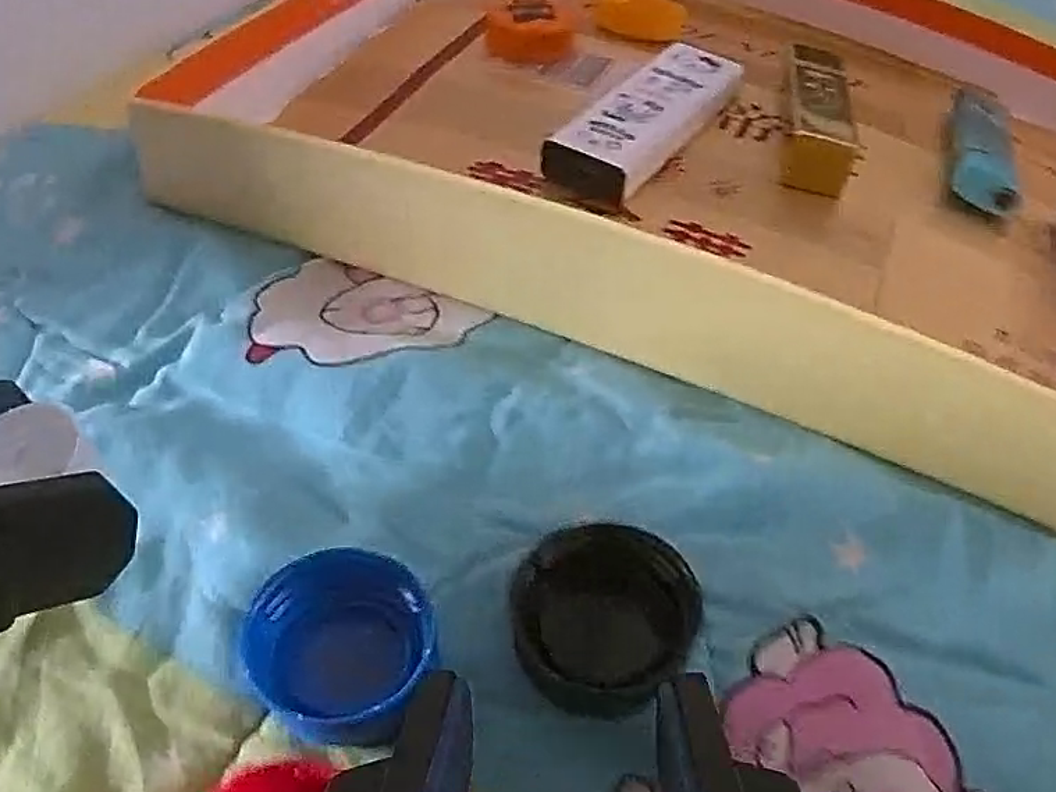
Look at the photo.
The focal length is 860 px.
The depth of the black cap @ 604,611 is 0.14 m.
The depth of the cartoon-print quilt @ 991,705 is 0.14 m.
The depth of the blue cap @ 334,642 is 0.14 m.
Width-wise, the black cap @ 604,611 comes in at 0.03 m.
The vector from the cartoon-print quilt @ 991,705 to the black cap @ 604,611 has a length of 0.07 m.
